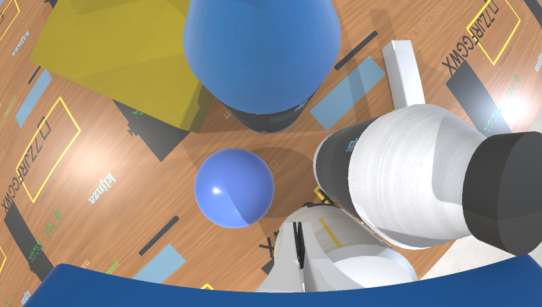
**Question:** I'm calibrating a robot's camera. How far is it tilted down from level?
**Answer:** 90°

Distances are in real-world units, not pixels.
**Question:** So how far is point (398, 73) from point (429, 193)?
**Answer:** 158 mm

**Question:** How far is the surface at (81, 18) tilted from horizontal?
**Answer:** 0°

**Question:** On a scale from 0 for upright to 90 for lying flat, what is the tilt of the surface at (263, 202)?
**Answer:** 38°

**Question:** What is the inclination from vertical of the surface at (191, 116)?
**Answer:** 0°

